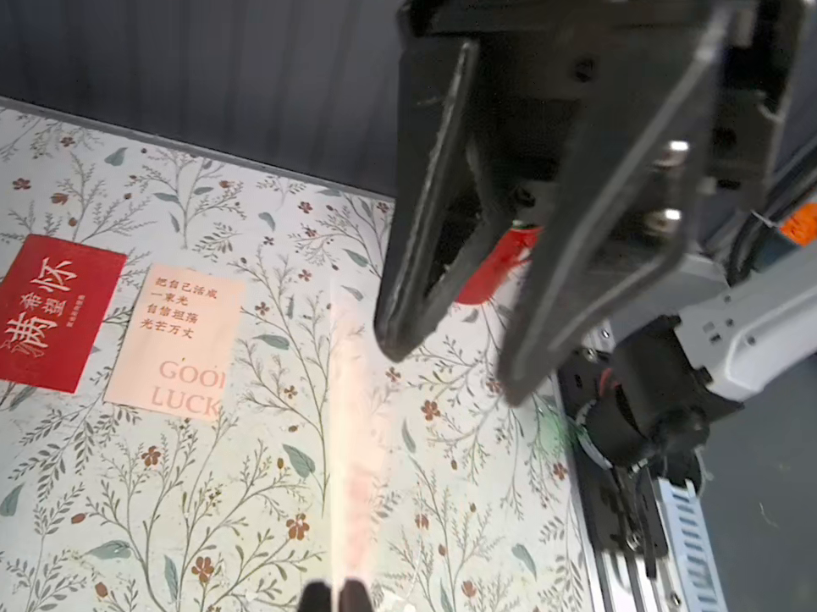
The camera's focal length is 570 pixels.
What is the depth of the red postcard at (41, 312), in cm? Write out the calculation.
Real size ≈ 13.5 cm
Opposite edges: (14, 381), (71, 242)
Apparent size = √((71 − 14)² + (381 − 242)²) = 150 px
Depth = focal length × real size / apparent size = 570 × 13.5 / 150 = 51.3 cm
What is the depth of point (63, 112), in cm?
69.0
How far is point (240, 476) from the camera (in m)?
0.462
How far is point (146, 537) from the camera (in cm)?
42.1
